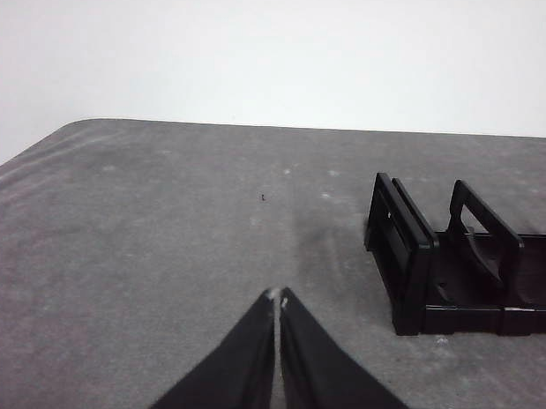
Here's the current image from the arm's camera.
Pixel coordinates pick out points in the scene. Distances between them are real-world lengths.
distance from the point at [511, 208] to the point at [527, 333] is roughly 22.3 cm
Seen from the camera, of the point at [537, 145] and the point at [62, 197] the further one is the point at [537, 145].
Looking at the point at [228, 184] and the point at [284, 51], the one further back is the point at [284, 51].
